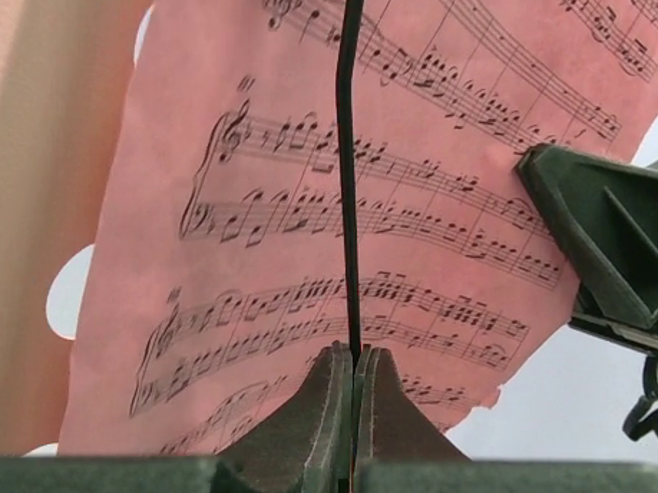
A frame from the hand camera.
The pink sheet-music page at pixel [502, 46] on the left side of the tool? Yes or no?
No
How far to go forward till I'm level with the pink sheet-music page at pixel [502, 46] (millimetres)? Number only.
82
